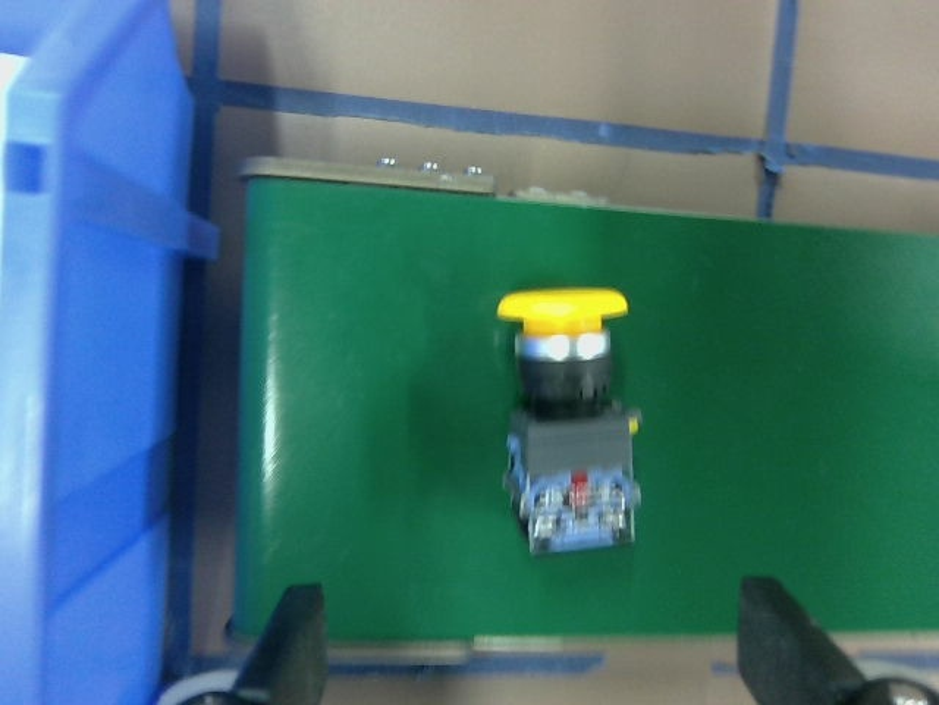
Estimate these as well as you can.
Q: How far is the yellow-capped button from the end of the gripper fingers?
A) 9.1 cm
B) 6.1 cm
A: A)
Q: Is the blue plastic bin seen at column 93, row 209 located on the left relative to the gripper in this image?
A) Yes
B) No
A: A)
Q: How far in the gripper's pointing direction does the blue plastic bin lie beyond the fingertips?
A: 0.8 cm
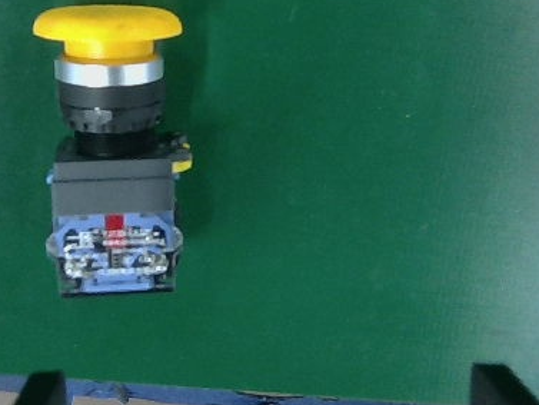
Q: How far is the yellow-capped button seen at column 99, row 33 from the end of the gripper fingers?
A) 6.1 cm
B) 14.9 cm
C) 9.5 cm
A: C)
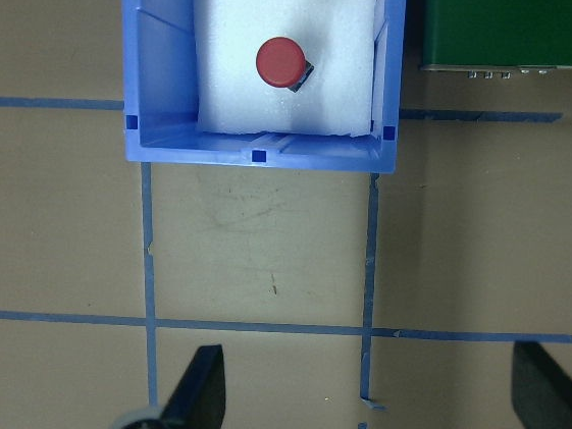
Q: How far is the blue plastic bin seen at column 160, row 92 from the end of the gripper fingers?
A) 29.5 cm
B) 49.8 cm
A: A)
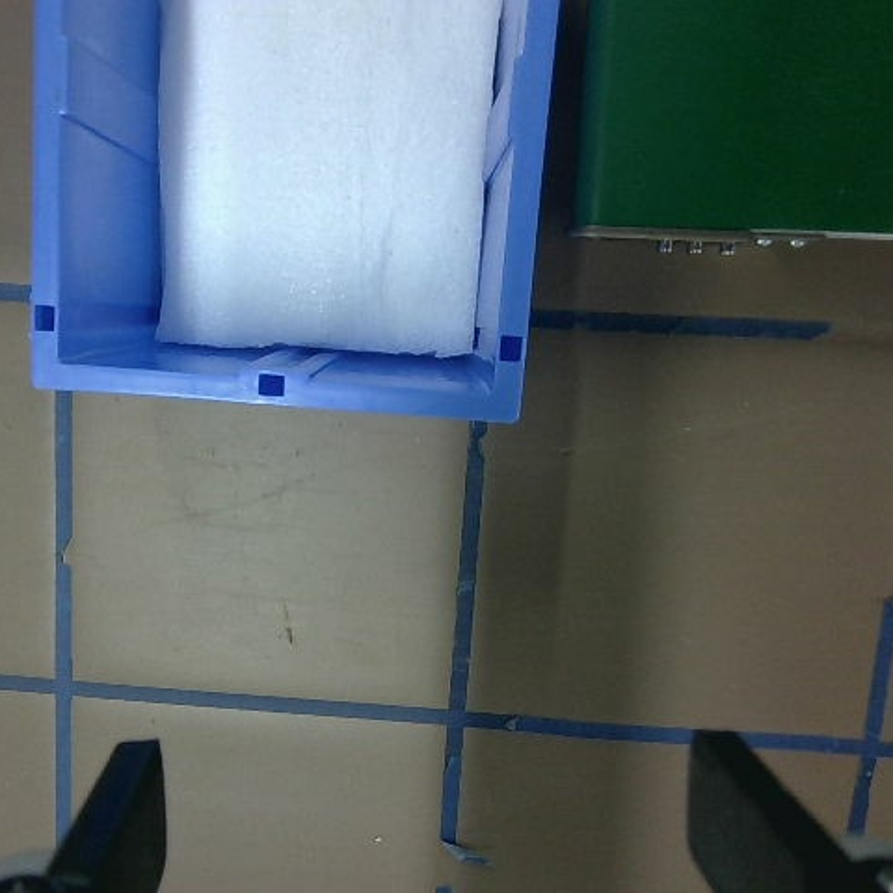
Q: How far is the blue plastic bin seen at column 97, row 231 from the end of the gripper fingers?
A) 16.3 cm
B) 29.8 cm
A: B)
